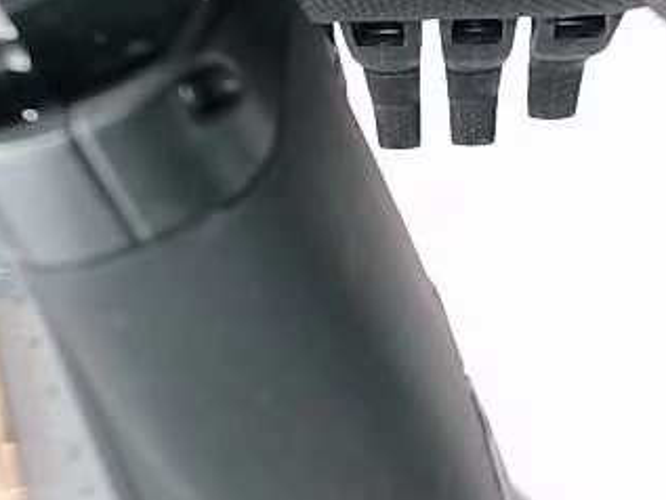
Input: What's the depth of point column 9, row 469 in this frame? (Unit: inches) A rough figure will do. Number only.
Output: 27
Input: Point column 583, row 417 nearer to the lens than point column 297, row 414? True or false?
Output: false
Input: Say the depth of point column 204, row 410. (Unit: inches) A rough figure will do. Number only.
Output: 3
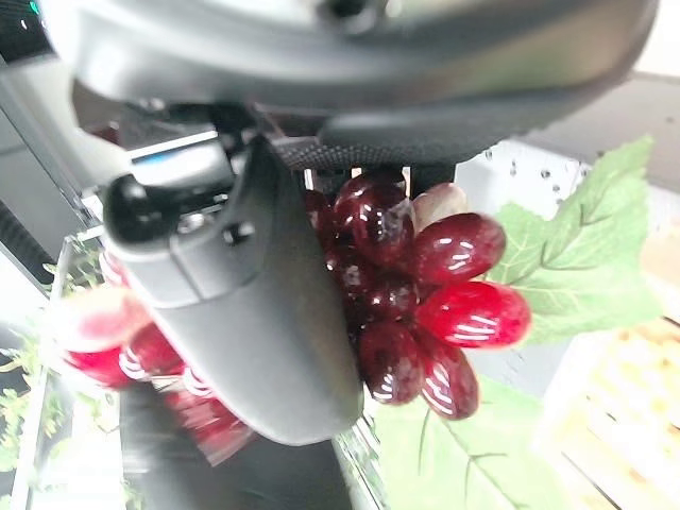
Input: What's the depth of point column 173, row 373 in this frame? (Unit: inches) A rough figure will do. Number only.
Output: 5
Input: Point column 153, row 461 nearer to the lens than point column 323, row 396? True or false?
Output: false
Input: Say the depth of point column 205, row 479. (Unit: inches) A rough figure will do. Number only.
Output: 6
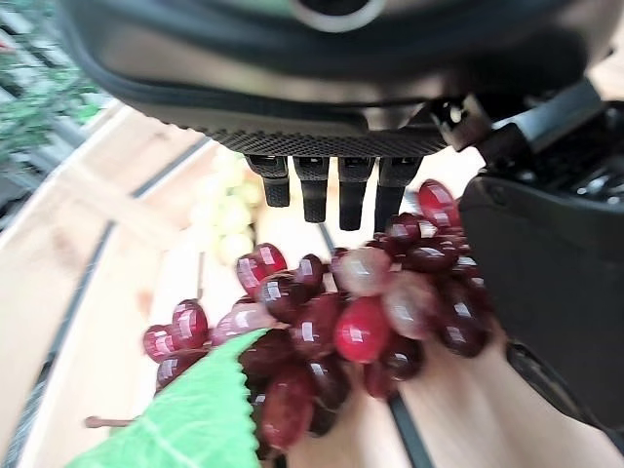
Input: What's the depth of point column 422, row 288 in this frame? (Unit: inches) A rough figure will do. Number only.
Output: 5
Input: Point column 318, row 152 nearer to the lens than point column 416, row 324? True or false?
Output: true
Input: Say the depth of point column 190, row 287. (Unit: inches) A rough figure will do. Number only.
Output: 11
